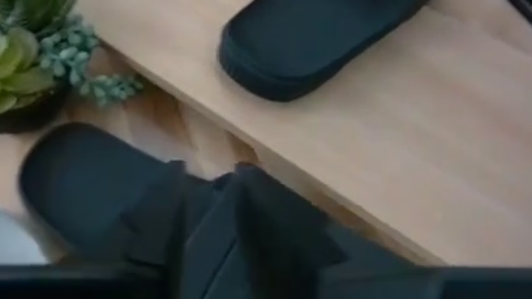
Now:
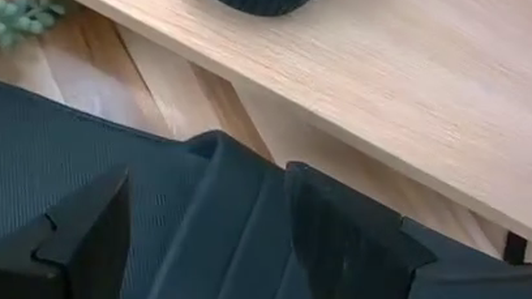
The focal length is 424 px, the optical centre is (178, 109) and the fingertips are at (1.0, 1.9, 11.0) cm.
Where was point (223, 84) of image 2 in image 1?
[248, 149]
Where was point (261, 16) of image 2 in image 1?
[271, 101]
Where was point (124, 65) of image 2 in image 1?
[178, 129]
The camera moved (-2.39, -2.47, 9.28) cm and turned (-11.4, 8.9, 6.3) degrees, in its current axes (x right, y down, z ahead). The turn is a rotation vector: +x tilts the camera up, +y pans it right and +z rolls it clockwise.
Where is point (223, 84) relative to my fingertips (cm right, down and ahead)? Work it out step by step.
In image 1: (248, 149)
Lens distortion: small
Without the rotation = (248, 149) rotated by (11.4, -8.9, -6.3) degrees = (181, 60)
Disparity in x = 181 - 223 = -42 px
Pixels from centre = 181 - 178 = 3 px
Depth = (focal length * move right - pixels from centre * move ahead) / disparity = (424 * (-2.39) - 3 * 9.28) / (-42) = (-1013.36 - 27.84) / (-42) = -1041.2 / (-42) = 24.8 cm
Right of the camera = (x - centre x) * depth / focal length = (223 - 178) * 24.8 / 424 = 2.6 cm
Down from the camera = (y - centre y) * depth / focal length = (84 - 109) * 24.8 / 424 = -1.5 cm
Offset = (right, down, depth) - fingertips = (2.6, -1.5, 24.8) - (1.0, 1.9, 11.0) = (1.6, -3.4, 13.8) cm
Between the fingers? no
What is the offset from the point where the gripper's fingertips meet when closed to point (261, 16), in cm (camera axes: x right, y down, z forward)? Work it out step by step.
In image 1: (271, 101)
Lens distortion: small
Without the rotation = (271, 101) rotated by (11.4, -8.9, -6.3) degrees = (199, 10)
Disparity in x = 199 - 261 = -62 px
Pixels from centre = 199 - 178 = 21 px
Depth = (focal length * move right - pixels from centre * move ahead) / disparity = (424 * (-2.39) - 21 * 9.28) / (-62) = (-1013.36 - 194.88) / (-62) = -1208.24 / (-62) = 19.5 cm
Right of the camera = (x - centre x) * depth / focal length = (261 - 178) * 19.5 / 424 = 3.8 cm
Down from the camera = (y - centre y) * depth / focal length = (16 - 109) * 19.5 / 424 = -4.3 cm
Offset = (right, down, depth) - fingertips = (3.8, -4.3, 19.5) - (1.0, 1.9, 11.0) = (2.8, -6.2, 8.5) cm
Between the fingers? no
